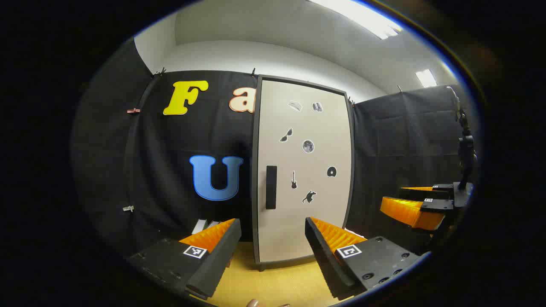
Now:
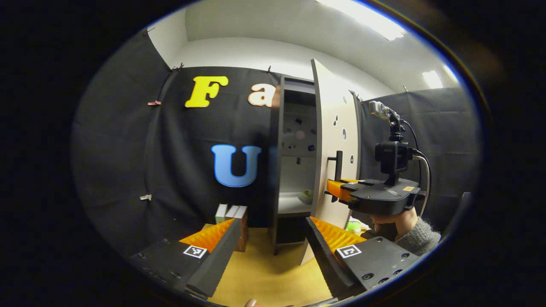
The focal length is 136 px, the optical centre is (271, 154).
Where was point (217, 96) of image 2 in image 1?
[196, 102]
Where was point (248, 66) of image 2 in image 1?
[231, 69]
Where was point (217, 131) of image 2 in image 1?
[196, 140]
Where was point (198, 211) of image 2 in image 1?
[180, 224]
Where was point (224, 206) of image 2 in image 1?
[203, 222]
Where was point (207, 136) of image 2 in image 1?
[185, 146]
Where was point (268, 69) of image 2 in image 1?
[253, 71]
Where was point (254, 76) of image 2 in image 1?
[236, 80]
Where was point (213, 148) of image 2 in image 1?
[191, 159]
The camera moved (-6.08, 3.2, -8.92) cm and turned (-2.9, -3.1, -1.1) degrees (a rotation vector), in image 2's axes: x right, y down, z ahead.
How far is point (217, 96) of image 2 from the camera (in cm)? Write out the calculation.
In image 1: (196, 102)
Lens distortion: too large to triangulate
Depth by eye ≈ 85.9 cm
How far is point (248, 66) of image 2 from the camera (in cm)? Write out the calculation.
In image 1: (231, 69)
Lens distortion: too large to triangulate
Depth by eye ≈ 96.8 cm
